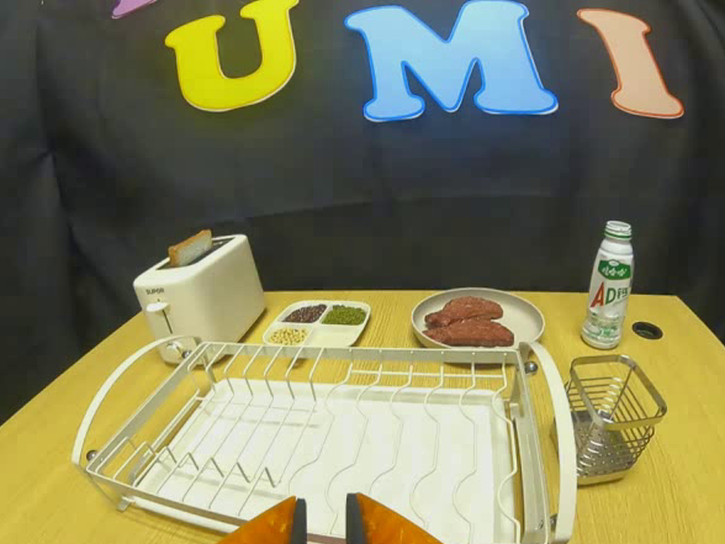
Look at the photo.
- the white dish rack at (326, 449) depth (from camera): 35.9 cm
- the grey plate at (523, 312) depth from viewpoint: 60.5 cm
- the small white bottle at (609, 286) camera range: 46.8 cm
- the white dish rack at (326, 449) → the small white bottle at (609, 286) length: 42.5 cm
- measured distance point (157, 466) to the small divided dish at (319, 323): 36.4 cm
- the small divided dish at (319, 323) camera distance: 64.1 cm
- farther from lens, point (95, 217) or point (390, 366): Point (95, 217)
